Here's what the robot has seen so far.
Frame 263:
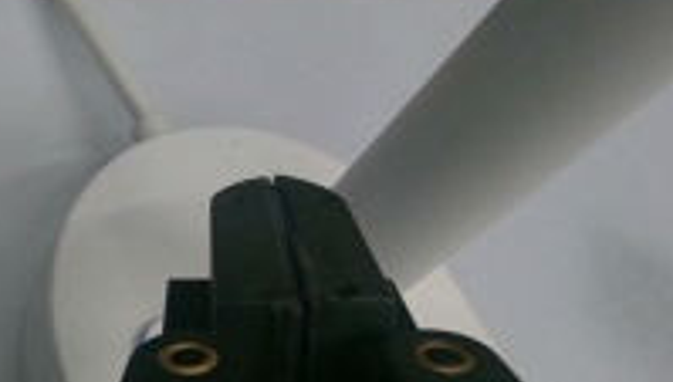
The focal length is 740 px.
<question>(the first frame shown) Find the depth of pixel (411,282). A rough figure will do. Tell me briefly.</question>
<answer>Roughly 11 cm from the viewpoint.</answer>
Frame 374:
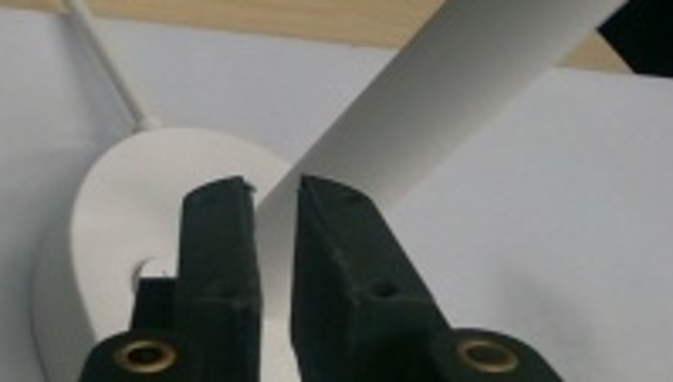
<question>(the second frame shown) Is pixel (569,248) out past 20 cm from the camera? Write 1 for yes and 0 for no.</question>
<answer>1</answer>
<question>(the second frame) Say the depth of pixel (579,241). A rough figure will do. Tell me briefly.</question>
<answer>The camera is 38 cm from pixel (579,241).</answer>
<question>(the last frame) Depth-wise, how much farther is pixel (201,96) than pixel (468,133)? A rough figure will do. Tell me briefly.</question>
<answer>Around 13 cm, I think.</answer>
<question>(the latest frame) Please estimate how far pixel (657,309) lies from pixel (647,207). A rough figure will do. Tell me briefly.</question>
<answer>I get 8 cm.</answer>
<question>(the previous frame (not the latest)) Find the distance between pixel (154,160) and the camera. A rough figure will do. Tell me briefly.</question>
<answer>It's roughly 16 cm from the lens.</answer>
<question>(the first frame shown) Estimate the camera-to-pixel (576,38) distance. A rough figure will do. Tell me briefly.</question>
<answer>About 9 cm.</answer>
